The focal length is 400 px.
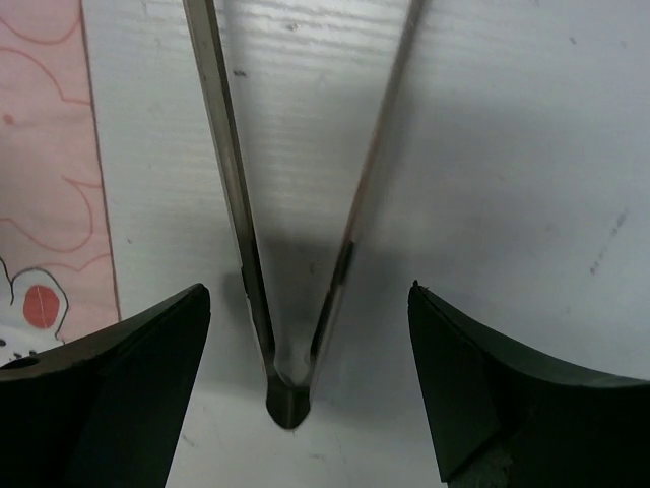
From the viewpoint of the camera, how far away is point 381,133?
13.4 cm

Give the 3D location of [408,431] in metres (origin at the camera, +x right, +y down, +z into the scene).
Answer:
(0.039, 0.085, 0.186)

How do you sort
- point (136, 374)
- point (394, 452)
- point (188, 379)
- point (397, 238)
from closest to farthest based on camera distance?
point (136, 374)
point (188, 379)
point (397, 238)
point (394, 452)

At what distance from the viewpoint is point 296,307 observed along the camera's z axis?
16.3 cm

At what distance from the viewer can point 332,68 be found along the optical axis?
12.7 centimetres

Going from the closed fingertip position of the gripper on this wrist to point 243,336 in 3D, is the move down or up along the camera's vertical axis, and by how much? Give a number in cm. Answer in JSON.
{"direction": "down", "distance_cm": 2.0}

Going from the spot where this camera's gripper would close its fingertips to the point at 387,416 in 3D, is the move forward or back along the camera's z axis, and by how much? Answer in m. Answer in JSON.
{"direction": "forward", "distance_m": 0.033}

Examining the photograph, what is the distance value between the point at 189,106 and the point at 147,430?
101mm

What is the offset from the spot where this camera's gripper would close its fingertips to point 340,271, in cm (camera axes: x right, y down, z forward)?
(1.2, -0.8, 0.6)

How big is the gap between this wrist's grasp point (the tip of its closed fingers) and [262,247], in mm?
25

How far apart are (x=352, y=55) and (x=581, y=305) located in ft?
0.417

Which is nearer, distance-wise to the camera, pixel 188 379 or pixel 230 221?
pixel 188 379

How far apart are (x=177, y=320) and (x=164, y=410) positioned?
25 mm

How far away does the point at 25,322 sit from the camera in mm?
175

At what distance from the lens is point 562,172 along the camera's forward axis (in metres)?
0.135

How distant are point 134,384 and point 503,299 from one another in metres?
0.131

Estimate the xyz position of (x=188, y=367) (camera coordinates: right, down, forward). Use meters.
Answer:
(-0.044, 0.038, 0.128)

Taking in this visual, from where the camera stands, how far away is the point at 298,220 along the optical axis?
5.84 inches

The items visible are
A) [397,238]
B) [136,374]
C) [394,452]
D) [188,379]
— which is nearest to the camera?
[136,374]

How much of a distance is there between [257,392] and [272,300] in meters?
0.050

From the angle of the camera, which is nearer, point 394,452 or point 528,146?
point 528,146

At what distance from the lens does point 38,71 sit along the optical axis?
5.25 inches

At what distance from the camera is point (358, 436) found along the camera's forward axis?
189 mm

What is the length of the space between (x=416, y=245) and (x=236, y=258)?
0.229 ft

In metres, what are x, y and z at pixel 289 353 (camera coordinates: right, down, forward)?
(-0.015, 0.045, 0.172)

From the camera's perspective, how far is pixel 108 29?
0.127m

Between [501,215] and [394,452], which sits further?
[394,452]
